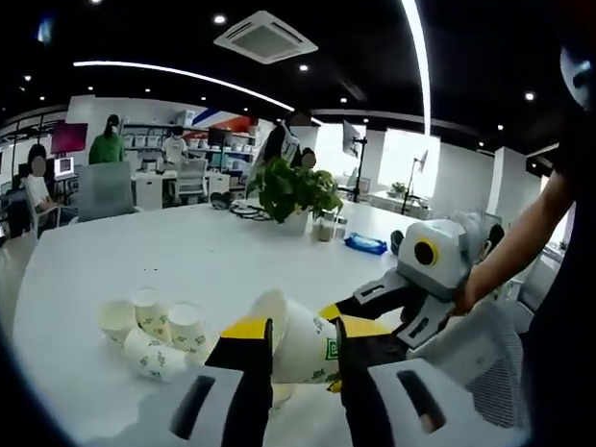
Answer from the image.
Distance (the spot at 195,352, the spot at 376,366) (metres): 0.28
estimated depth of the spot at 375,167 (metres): 5.44
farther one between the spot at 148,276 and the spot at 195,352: spot at 148,276
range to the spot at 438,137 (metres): 4.25
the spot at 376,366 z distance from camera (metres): 0.06
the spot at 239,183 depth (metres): 5.15
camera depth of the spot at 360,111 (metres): 4.68
